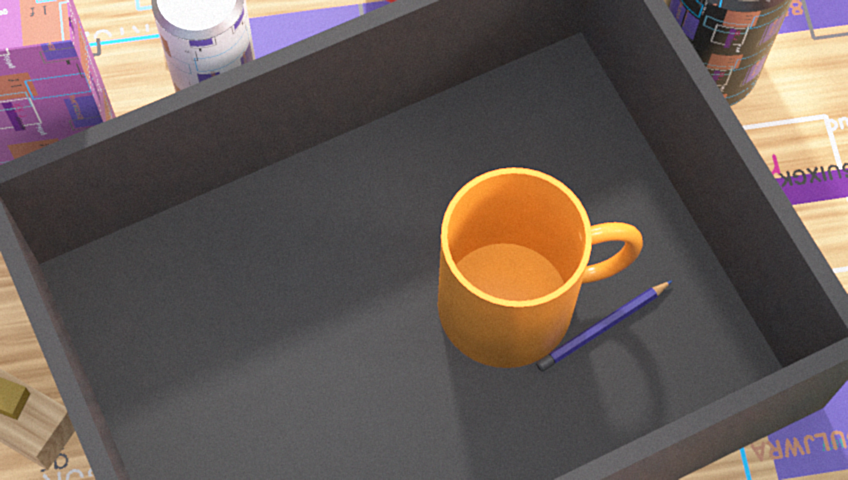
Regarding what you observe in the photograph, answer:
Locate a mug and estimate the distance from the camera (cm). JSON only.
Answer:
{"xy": [518, 260], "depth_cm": 97.9}

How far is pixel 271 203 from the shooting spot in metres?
1.00

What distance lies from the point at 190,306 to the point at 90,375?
72 millimetres

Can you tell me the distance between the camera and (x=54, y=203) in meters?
0.92

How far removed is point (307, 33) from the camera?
41.21 inches

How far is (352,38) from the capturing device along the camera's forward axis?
0.91 meters

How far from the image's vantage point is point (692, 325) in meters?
0.97

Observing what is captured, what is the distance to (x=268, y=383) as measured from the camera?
0.95 meters

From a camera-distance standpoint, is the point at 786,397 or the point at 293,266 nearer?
the point at 786,397

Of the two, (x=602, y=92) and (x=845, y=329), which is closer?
(x=845, y=329)

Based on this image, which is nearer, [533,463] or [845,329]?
[845,329]

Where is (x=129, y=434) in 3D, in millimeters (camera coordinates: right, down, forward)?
(-174, 115, 938)

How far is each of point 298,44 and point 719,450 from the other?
335 millimetres

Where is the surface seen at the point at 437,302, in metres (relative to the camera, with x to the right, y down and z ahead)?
(0.008, 0.038, 0.972)

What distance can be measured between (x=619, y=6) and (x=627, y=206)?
0.414ft

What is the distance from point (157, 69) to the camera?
1035 mm

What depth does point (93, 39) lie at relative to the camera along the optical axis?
1.04 meters

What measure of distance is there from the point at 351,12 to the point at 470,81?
0.310 feet
